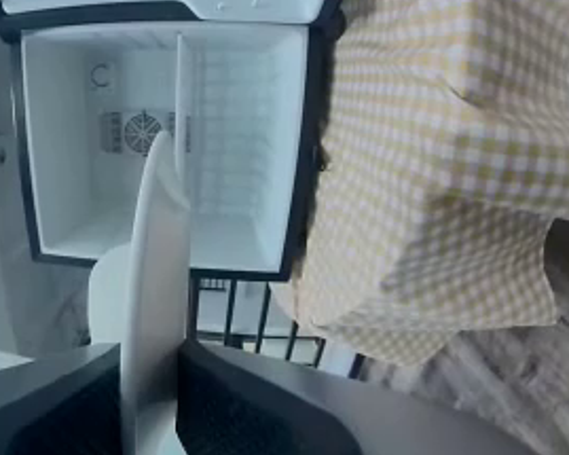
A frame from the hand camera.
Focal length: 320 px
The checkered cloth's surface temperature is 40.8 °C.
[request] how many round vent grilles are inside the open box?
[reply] one
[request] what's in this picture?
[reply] A gripper holds a thin white object over an open, white-lined cooler-like box with a dark rim, next to a checkered cloth.
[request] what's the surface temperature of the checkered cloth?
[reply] 40.8 °C
[request] Give me the range from the camera to the point at (208, 240).
[reply] I'd say 593 mm.
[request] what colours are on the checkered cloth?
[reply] yellow and white
[request] Can you tell me which is farther away, the point at (428, 117) or the fridge at (246, 134)?
[reply] The fridge at (246, 134) lies farther out.
